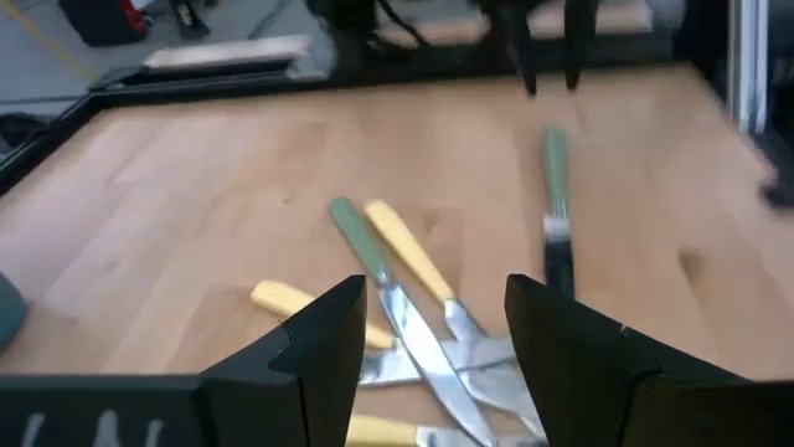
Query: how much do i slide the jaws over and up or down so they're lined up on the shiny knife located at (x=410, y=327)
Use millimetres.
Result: Left 5 millimeters, down 84 millimeters
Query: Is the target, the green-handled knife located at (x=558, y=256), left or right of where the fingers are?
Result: Right
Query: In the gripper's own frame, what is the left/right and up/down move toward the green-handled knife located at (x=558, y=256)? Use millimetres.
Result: Right 96 millimeters, down 55 millimeters
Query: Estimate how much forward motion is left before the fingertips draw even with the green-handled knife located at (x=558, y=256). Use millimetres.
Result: 151 millimeters
